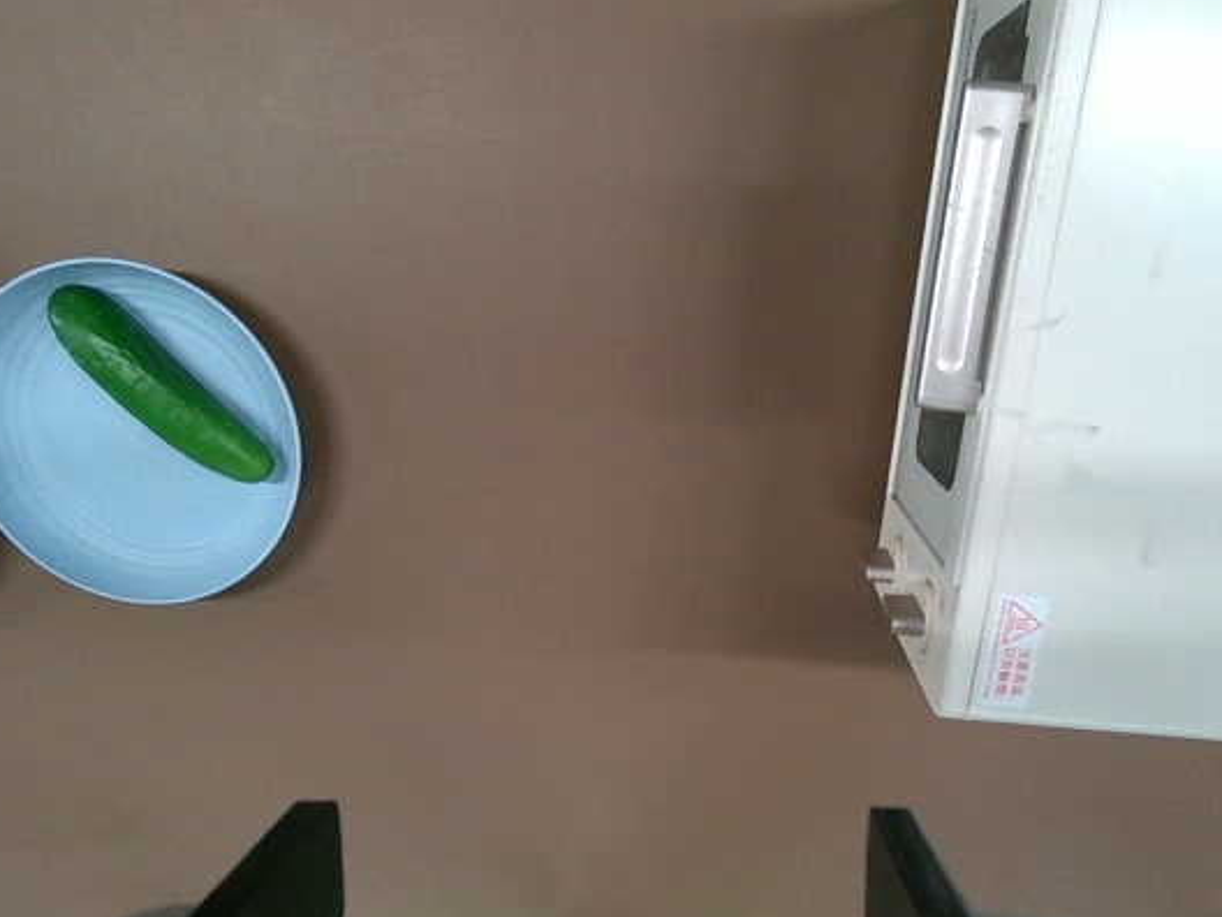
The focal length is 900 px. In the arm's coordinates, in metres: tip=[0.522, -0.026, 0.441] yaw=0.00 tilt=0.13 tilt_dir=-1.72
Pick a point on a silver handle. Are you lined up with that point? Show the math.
Silver handle: pixel (994, 107)
Where the gripper would land: (676, 407)
Gap right in the image ~ 0.135 m
Gap up in the image ~ 0.149 m
Image right, in the arm's axes = (cos(yaw), sin(yaw)) = (cos(0.00), sin(0.00)) = (1.000, 0.000)
Image up, in the arm's axes = (-sin(yaw), cos(yaw)) = (0.000, 1.000)
Move = gap right * image right + gap up * image up = 0.135 * (1.000, 0.000) + 0.149 * (0.000, 1.000) = (0.135, 0.149) m
Target = tip + move = (0.522, -0.026) + (0.135, 0.149) = (0.657, 0.123) m
Length of the move = sqrt(0.135**2 + 0.149**2) = 0.201 m
Lined up (within 0.02 m)? 0.201 >= 0.02, so no
